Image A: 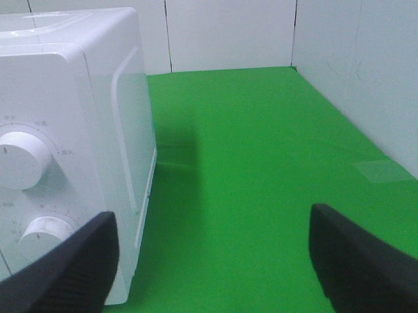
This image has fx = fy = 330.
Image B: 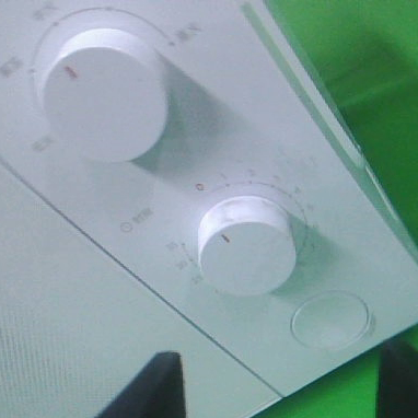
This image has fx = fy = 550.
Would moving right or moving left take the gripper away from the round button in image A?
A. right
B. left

A

